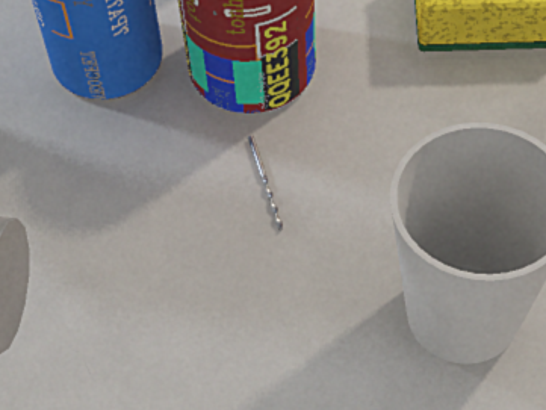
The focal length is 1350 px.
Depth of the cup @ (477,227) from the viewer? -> ~679 mm
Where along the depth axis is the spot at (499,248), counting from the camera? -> ~683 mm
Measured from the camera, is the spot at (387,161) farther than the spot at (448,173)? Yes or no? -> yes
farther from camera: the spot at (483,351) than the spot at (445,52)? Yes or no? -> no
